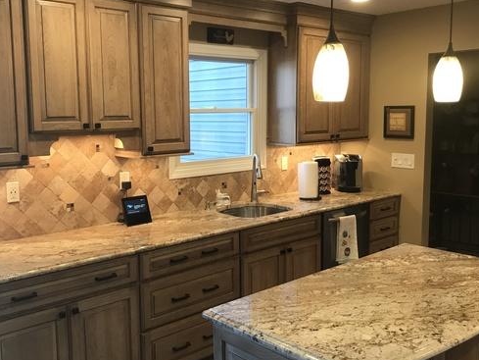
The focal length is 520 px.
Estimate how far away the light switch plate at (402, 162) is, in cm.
472.7
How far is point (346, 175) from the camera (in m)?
4.766
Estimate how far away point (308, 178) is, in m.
4.352
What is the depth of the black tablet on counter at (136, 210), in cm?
345.7
